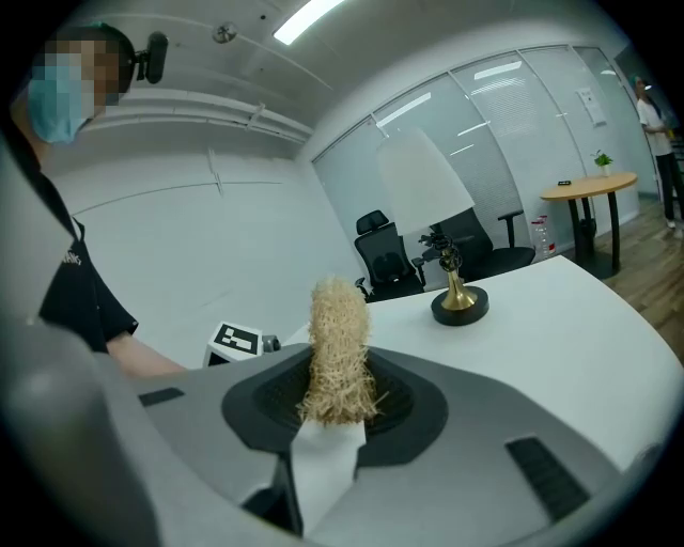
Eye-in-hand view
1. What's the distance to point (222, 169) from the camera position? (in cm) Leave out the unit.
139
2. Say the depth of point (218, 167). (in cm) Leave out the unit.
135
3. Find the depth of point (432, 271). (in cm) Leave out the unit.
191
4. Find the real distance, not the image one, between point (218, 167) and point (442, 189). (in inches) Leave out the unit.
84
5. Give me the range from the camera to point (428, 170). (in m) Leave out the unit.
0.22
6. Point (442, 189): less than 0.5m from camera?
yes
